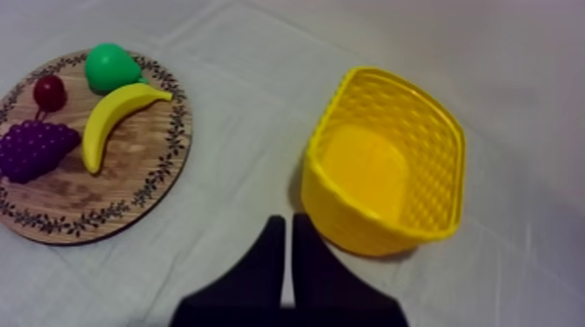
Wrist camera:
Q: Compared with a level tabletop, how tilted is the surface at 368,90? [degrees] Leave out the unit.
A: 85
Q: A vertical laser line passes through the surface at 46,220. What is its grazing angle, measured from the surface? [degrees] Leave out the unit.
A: 82
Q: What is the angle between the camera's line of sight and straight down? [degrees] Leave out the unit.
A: 36
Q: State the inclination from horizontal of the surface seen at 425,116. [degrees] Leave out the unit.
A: 81
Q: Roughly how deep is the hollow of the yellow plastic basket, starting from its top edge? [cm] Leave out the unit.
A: 10.5
